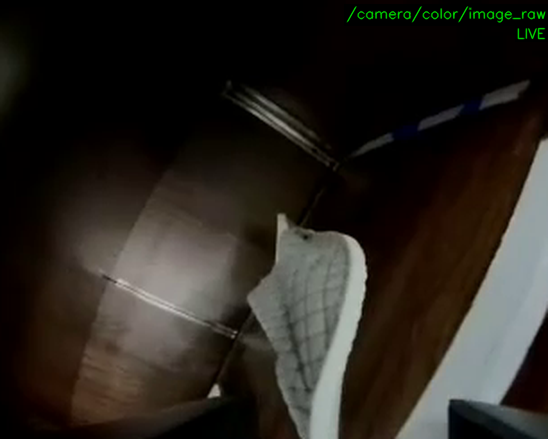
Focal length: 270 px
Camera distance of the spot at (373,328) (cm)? 15.2
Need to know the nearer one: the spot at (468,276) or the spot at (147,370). spot at (468,276)
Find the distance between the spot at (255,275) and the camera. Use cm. 44.0
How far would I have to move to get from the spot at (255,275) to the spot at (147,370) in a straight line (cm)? 24.8
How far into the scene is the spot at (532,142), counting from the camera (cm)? 10.9
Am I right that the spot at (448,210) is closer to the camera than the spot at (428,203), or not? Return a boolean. true
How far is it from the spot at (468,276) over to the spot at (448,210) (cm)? 5.6
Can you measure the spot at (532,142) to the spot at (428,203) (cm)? 8.0
